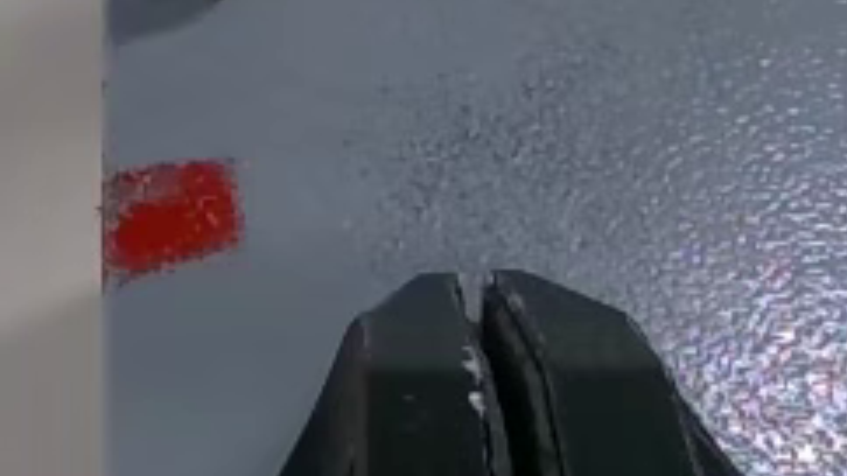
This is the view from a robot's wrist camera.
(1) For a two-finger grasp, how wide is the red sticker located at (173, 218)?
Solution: About 1.1 centimeters across.
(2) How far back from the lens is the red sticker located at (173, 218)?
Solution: The camera is 10.6 centimeters from the red sticker located at (173, 218).
